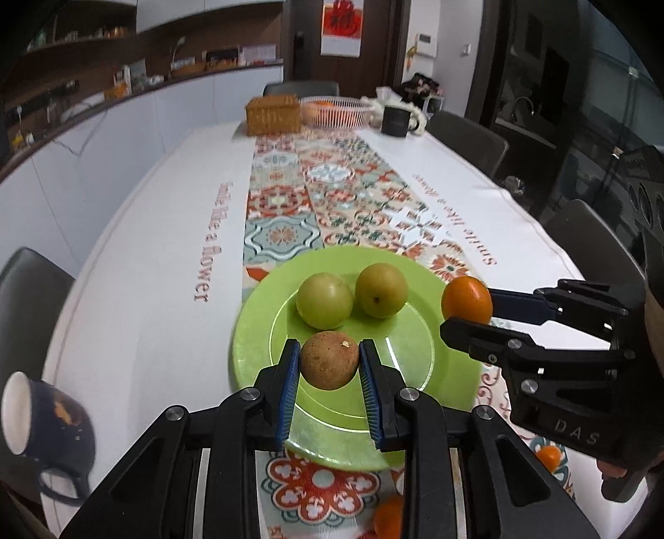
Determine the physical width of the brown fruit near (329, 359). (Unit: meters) 0.024 meters
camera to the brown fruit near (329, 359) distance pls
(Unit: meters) 0.099 meters
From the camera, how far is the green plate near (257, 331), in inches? 8.1 inches
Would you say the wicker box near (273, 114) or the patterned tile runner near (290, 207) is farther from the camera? the wicker box
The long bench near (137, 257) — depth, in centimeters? 28.2 centimeters
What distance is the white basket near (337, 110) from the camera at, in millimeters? 638 millimeters
